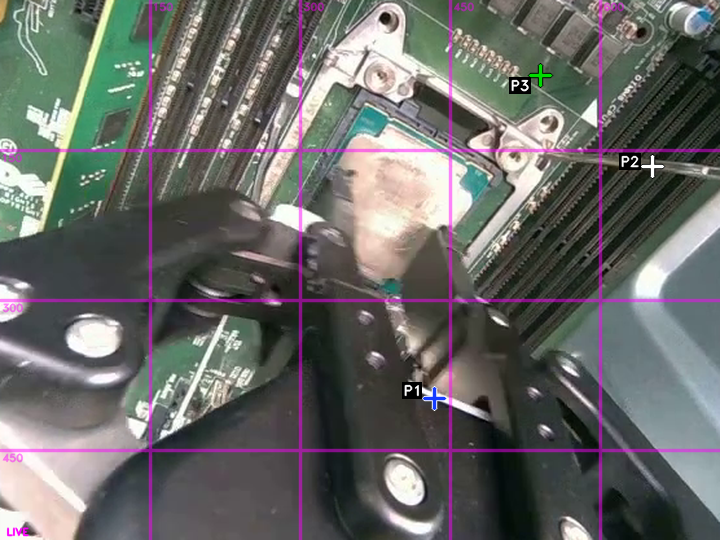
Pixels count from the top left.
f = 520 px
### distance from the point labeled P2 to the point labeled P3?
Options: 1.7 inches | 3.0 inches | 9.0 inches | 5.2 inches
1.7 inches

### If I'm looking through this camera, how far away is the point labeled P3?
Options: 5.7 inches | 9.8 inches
5.7 inches

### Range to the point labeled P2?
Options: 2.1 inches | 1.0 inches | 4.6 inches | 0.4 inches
4.6 inches

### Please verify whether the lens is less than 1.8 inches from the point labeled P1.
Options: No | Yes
No

